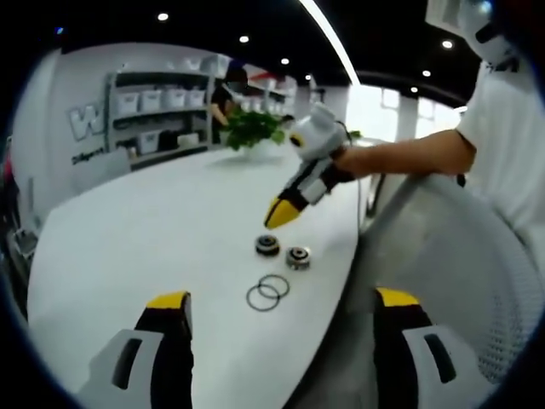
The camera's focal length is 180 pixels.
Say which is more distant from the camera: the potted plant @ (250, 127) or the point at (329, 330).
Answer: potted plant @ (250, 127)
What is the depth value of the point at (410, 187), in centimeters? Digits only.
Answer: 27.5
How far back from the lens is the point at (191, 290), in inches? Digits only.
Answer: 8.6
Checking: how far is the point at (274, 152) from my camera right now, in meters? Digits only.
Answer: 1.276
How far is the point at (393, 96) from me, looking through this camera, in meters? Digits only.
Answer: 3.471
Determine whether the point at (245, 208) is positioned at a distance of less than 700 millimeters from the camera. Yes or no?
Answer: yes
